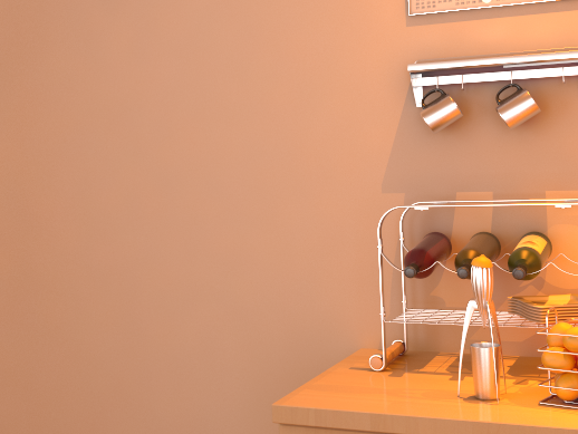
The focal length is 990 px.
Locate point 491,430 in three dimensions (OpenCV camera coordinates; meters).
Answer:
(0.37, 0.39, 1.88)

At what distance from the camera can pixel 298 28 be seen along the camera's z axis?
2.62 meters

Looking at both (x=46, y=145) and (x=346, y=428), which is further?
(x=46, y=145)

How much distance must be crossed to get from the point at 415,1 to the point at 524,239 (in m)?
0.65

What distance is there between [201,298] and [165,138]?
0.46m

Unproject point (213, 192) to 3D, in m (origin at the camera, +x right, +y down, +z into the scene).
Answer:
(-0.21, -0.07, 2.74)

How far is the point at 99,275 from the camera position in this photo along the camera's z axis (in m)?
2.89

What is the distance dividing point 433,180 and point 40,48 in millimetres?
1244

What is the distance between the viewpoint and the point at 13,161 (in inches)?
117

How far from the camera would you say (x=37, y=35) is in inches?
115

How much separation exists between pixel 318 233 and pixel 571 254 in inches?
24.6

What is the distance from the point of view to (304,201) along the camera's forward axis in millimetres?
2644

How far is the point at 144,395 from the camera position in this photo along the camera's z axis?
2857 millimetres

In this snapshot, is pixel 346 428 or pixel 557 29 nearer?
pixel 346 428

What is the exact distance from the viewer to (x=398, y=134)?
2540 mm

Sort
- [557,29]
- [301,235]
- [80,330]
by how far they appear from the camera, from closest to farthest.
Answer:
[557,29]
[301,235]
[80,330]

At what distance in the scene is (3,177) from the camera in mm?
2988

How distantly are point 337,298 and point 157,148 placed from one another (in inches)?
26.0

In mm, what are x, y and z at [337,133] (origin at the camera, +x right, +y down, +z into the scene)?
(125, -219, 2597)

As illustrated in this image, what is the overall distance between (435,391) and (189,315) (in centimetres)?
88

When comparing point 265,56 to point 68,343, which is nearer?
point 265,56

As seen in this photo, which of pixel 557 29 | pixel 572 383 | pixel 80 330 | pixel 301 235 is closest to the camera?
pixel 572 383

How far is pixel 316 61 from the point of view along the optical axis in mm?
2604
